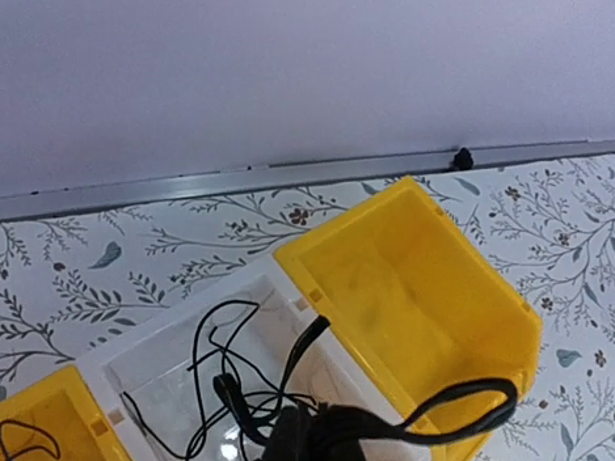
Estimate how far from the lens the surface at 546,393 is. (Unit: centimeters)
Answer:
Estimated at 32.4 cm.
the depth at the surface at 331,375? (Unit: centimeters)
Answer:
The surface at 331,375 sits about 23.0 cm away.
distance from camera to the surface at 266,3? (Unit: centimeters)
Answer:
Somewhere near 25.2 cm.
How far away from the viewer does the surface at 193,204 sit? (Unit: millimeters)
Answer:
Its depth is about 343 mm.
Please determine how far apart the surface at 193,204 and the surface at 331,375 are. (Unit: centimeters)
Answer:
The distance is about 18.0 cm.
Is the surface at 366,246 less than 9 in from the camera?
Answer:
No.
